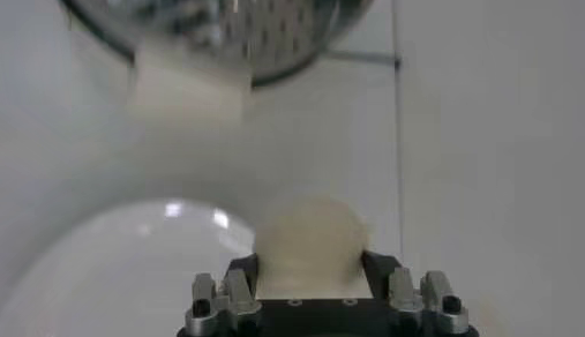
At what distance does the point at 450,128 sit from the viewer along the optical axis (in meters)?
0.516

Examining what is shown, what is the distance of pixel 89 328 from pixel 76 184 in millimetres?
155

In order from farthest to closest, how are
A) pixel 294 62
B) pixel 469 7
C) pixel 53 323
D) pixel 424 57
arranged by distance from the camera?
pixel 424 57 → pixel 469 7 → pixel 53 323 → pixel 294 62

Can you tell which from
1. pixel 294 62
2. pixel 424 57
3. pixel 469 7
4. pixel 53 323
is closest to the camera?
pixel 294 62

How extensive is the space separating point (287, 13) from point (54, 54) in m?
0.266

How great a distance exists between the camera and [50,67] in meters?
0.421

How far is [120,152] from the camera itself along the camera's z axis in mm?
438

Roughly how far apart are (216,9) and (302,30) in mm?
86

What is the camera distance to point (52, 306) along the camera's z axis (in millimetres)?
387

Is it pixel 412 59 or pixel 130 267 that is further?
pixel 412 59

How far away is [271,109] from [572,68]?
342mm

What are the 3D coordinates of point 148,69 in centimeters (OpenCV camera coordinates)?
(-10.3, -7.0, 27.3)

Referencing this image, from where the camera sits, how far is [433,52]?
1.819ft

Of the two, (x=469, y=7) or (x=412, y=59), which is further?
(x=412, y=59)

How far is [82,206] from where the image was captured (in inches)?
16.40

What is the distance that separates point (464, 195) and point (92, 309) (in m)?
0.460

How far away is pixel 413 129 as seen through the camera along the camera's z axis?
579 mm

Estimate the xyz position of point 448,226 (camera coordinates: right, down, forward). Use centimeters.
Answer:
(21.1, 7.9, 50.9)

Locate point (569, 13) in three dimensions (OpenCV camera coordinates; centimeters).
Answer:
(28.7, -16.1, 39.1)

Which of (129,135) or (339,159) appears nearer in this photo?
(129,135)

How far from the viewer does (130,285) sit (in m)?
0.421

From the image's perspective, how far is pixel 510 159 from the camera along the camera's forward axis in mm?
435

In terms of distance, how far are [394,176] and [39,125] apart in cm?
46.6
